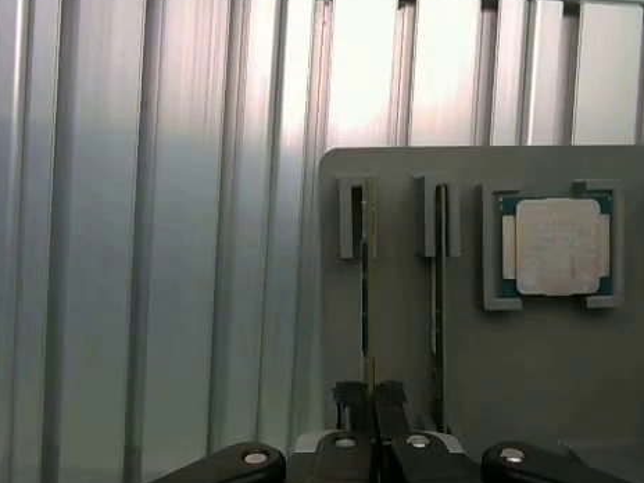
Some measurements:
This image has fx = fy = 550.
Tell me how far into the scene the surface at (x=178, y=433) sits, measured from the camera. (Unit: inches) 10.6 inches
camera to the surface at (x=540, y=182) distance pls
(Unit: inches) 9.8 inches
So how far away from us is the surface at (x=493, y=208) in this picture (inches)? 9.5 inches
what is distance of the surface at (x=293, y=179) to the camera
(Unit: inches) 10.4 inches
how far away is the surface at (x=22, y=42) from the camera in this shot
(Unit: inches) 10.4 inches
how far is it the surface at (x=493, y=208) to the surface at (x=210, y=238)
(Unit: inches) 5.2 inches
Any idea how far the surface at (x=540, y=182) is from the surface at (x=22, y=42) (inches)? 10.0 inches
